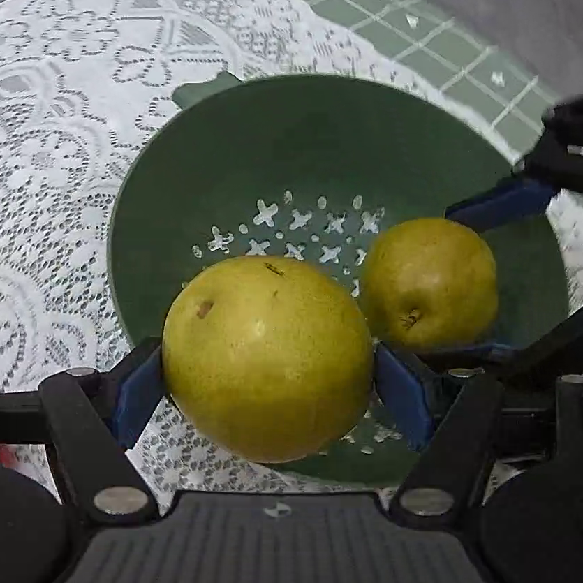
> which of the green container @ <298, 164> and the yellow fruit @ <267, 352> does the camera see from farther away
the green container
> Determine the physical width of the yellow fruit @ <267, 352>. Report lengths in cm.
5.5 cm
